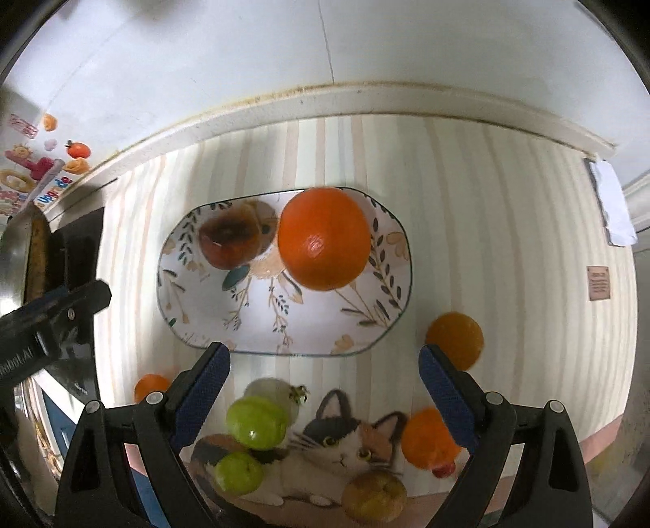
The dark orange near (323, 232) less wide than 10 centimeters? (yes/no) Yes
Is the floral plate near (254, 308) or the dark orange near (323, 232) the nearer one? The dark orange
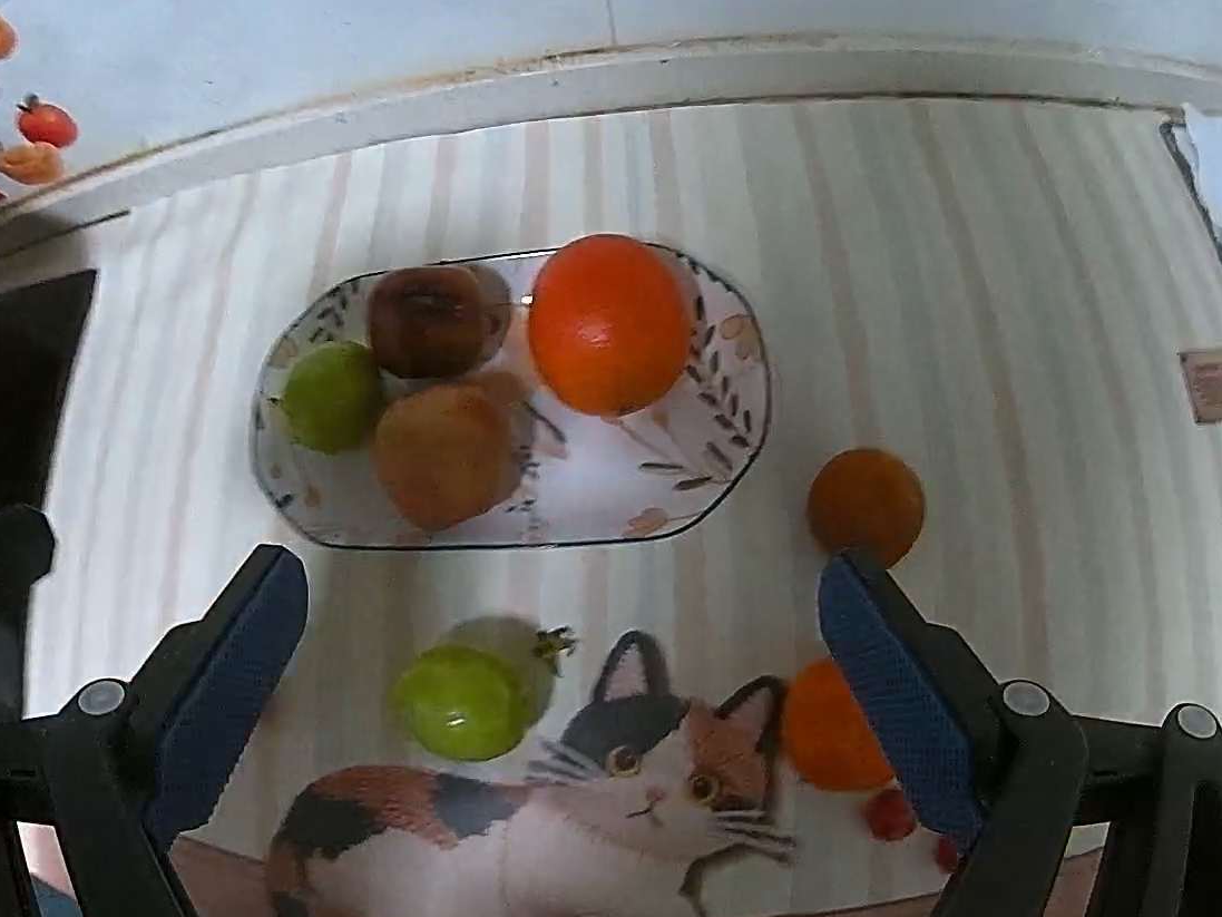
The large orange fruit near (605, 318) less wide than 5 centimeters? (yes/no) No
